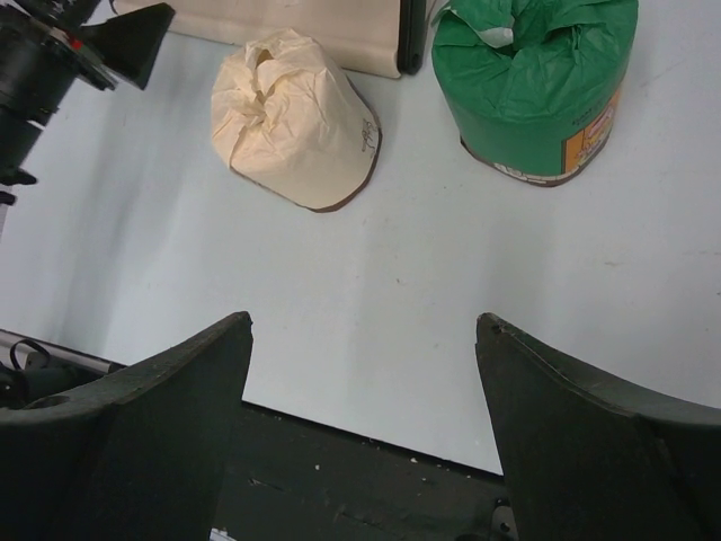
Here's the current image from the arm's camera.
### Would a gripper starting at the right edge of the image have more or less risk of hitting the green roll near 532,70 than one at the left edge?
More

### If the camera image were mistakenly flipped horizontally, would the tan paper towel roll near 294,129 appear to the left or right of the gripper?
Right

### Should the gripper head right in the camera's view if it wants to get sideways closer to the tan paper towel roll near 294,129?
No

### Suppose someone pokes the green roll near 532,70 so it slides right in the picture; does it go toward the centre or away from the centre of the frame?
Away from the centre

